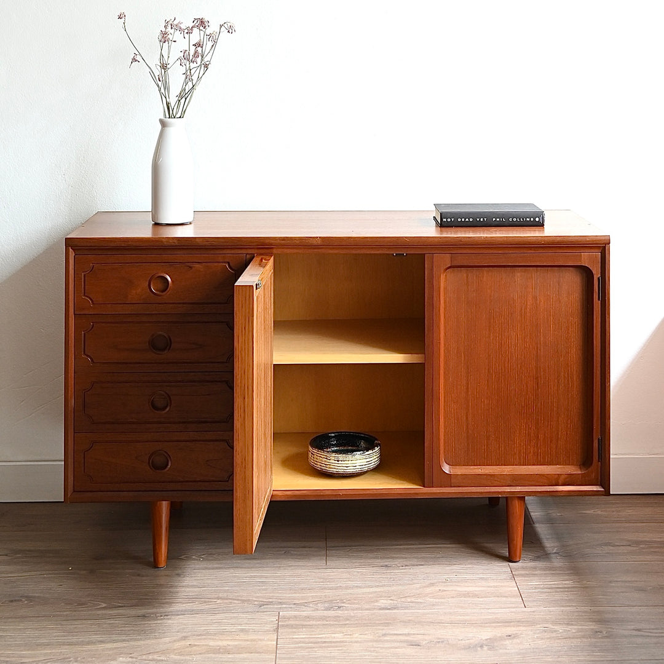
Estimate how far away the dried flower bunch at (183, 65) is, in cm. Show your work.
Opposite edges: (121, 28), (235, 28)
Physical size ≈ 28.5 cm
Size in the image = 235 - 121 = 114 px
Focal length ≈ 850 px
Depth = focal length * physical size / size in the image = 850 * 28.5 / 114 = 212.5 cm
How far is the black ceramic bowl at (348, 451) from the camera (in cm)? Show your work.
Opposite edges: (307, 454), (381, 454)
Physical size ≈ 16.9 cm
Size in the image = 381 - 307 = 74 px
Depth = focal length * physical size / size in the image = 850 * 16.9 / 74 = 194.1 cm
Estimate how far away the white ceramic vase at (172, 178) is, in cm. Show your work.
Opposite edges: (172, 118), (172, 224)
Physical size ≈ 24.3 cm
Size in the image = 224 - 118 = 106 px
Depth = focal length * physical size / size in the image = 850 * 24.3 / 106 = 194.9 cm
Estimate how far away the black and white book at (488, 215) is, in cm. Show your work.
Opposite edges: (433, 215), (544, 215)
Physical size ≈ 24.8 cm
Size in the image = 544 - 433 = 111 px
Depth = focal length * physical size / size in the image = 850 * 24.8 / 111 = 189.9 cm
